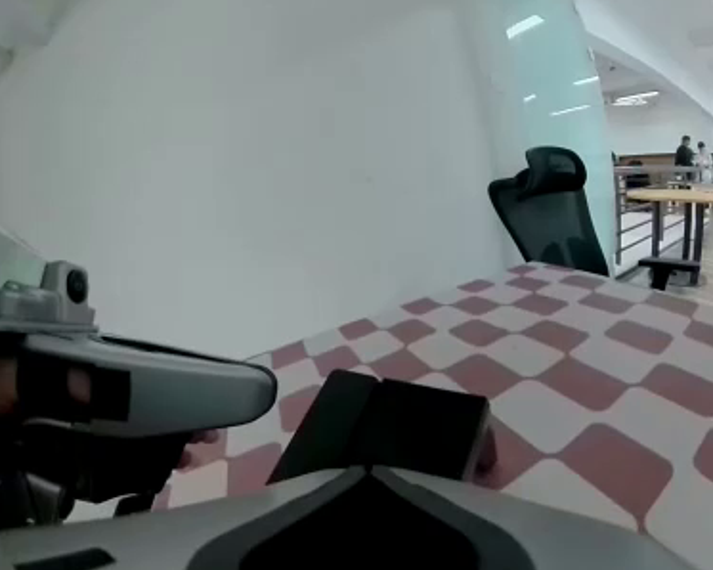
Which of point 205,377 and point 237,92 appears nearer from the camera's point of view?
point 205,377

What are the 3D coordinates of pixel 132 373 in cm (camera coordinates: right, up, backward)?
(-7.9, -2.9, -8.4)

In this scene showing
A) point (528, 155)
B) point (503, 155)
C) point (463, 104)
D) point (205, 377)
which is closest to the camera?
point (205, 377)

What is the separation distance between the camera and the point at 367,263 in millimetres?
1154

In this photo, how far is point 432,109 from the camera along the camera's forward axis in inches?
44.12

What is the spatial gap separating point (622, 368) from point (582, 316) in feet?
0.465

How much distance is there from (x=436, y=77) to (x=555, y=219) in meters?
0.769

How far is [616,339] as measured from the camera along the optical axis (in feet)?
0.956

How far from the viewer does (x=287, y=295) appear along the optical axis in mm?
1075

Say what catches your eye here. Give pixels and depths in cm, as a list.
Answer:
- office chair [547,207]: 97.4 cm
- telephone [394,427]: 15.6 cm

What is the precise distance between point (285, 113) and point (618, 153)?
299.9 cm

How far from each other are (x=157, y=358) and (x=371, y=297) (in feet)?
3.614

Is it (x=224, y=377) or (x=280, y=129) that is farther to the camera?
(x=280, y=129)

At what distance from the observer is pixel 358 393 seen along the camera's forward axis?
0.616ft

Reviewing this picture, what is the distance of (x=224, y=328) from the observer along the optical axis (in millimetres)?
1018

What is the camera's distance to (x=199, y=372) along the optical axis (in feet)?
0.326

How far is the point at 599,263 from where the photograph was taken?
3.184ft

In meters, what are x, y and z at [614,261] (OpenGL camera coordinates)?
(1.890, 0.228, -1.699)
